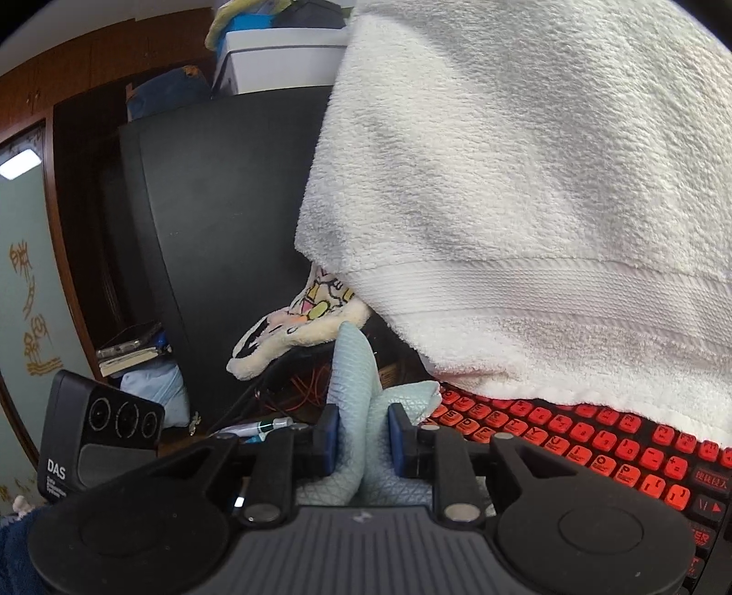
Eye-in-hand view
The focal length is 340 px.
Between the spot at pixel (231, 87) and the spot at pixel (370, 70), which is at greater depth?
The spot at pixel (231, 87).
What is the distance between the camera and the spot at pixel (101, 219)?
1.611 m.
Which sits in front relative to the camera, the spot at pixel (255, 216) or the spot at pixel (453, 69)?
The spot at pixel (453, 69).
